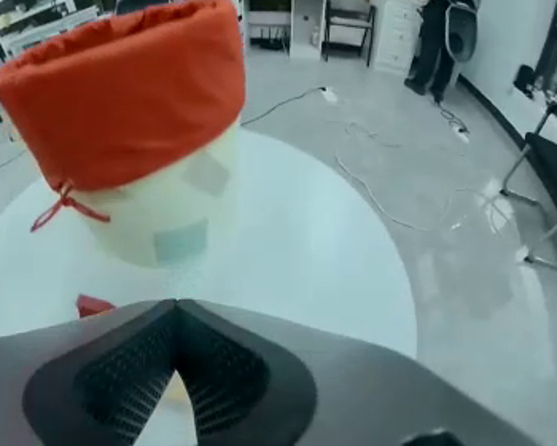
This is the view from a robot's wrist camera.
I need to know which is nearer the camera, the spot at pixel column 347, row 74 or the spot at pixel column 331, row 133.
The spot at pixel column 331, row 133
I need to know which is nearer the camera, the spot at pixel column 398, row 140 or the spot at pixel column 315, row 5.
The spot at pixel column 398, row 140
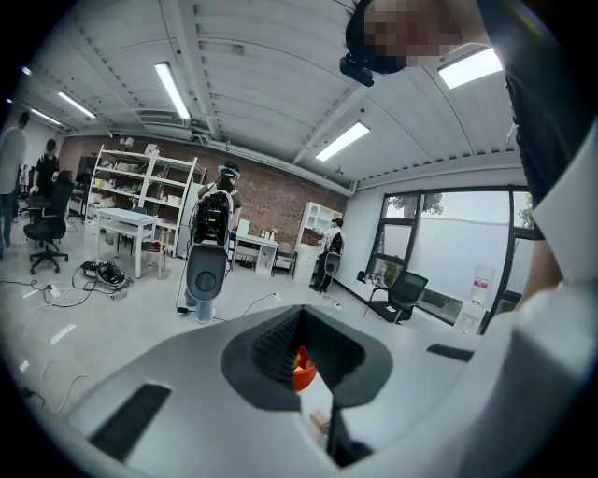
I need to know which is nearer the camera, the spot at pixel column 305, row 116 or the spot at pixel column 376, row 215.
The spot at pixel column 305, row 116
I need to know which is nearer the camera, the spot at pixel column 373, row 252 or the spot at pixel column 385, row 139.
The spot at pixel column 385, row 139
